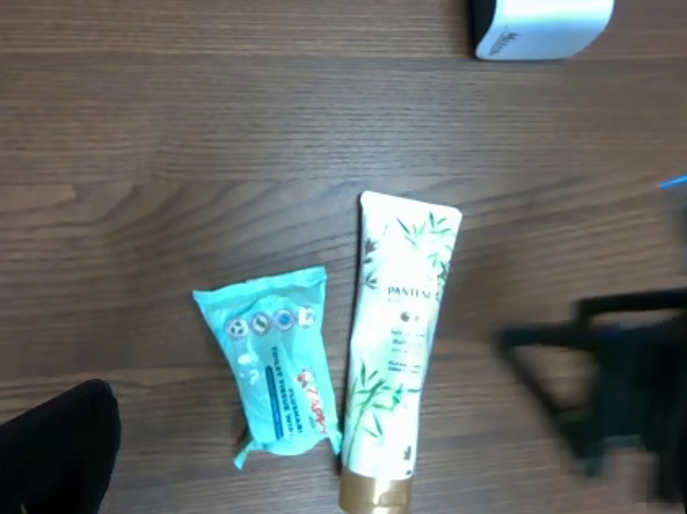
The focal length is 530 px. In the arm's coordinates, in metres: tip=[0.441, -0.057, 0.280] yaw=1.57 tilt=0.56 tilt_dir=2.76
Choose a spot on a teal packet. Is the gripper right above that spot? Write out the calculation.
Teal packet: pixel (263, 312)
Spot straight below the gripper: (295, 296)
Gap right in the picture ≈ -0.021 m
Gap up in the picture ≈ -0.010 m
Picture right, in the arm's axes = (cos(yaw), sin(yaw)) = (cos(1.57), sin(1.57)) = (0.001, 1.000)
Picture up, in the arm's axes = (-sin(yaw), cos(yaw)) = (-1.000, 0.001)
Move = gap right × picture right + gap up × picture up = -0.021 × (0.001, 1.000) + (-0.010) × (-1.000, 0.001) = (0.010, -0.021) m
Goal = tip + move = (0.441, -0.057) + (0.010, -0.021) = (0.451, -0.078) m
Length of the move = √(0.010² + (-0.021)²) = 0.023 m
Lined up (within 0.02 m)? 0.023 ≥ 0.02, so no
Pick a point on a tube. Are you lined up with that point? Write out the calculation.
Tube: pixel (408, 237)
Spot straight below the gripper: (295, 296)
Gap right in the picture ≈ 0.077 m
Gap up in the picture ≈ 0.041 m
Picture right, in the arm's axes = (cos(yaw), sin(yaw)) = (cos(1.57), sin(1.57)) = (0.001, 1.000)
Picture up, in the arm's axes = (-sin(yaw), cos(yaw)) = (-1.000, 0.001)
Move = gap right × picture right + gap up × picture up = 0.077 × (0.001, 1.000) + 0.041 × (-1.000, 0.001) = (-0.041, 0.077) m
Goal = tip + move = (0.441, -0.057) + (-0.041, 0.077) = (0.400, 0.020) m
Length of the move = √((-0.041)² + 0.077²) = 0.087 m
Lined up (within 0.02 m)? 0.087 ≥ 0.02, so no
